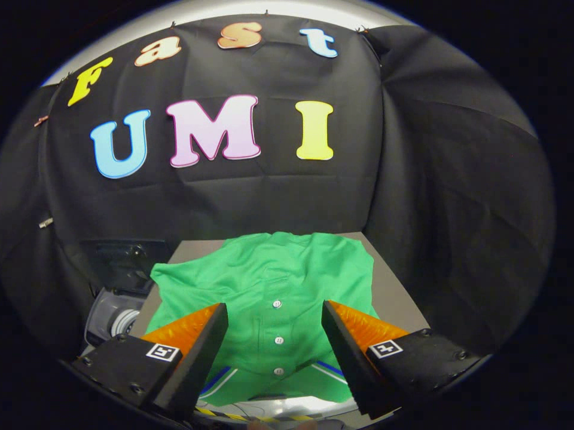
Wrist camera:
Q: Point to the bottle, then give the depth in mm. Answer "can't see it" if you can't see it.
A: can't see it
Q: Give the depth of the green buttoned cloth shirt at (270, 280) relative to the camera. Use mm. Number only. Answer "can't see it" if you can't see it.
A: 249
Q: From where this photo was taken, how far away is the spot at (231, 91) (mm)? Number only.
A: 606
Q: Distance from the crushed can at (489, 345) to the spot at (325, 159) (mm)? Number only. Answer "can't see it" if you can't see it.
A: can't see it
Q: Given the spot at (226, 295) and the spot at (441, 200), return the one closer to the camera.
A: spot at (226, 295)
